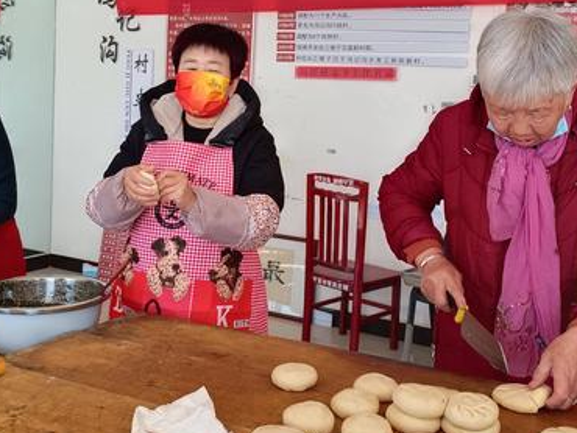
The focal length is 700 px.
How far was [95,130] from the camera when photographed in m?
5.79

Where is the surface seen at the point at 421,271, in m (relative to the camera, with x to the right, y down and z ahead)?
(0.31, 0.13, 1.67)

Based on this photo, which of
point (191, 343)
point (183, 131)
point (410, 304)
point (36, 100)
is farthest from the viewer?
point (36, 100)

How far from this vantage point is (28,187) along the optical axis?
5983mm

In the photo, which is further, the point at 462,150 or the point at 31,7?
the point at 31,7

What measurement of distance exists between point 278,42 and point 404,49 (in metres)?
0.93

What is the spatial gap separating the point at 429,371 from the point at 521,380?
30 centimetres

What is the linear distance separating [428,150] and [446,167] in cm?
8

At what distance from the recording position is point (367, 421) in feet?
4.18

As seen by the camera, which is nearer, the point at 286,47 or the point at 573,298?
the point at 573,298

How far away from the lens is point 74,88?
5.84 metres

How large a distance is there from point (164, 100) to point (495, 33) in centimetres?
104

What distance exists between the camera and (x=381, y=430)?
125 cm

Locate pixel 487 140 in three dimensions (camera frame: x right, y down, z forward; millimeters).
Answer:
(482, -184, 1692)

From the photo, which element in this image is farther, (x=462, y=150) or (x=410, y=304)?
(x=410, y=304)

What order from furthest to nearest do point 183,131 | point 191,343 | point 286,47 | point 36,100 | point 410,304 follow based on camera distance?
1. point 36,100
2. point 286,47
3. point 410,304
4. point 183,131
5. point 191,343

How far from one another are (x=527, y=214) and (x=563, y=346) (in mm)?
347

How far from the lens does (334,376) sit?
1528 mm

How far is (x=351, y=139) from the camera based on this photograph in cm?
467

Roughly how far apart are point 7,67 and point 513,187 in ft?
16.4

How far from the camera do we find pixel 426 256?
169cm

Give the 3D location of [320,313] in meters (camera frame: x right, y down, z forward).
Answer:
(0.23, 0.68, 5.02)

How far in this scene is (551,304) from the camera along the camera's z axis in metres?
1.63
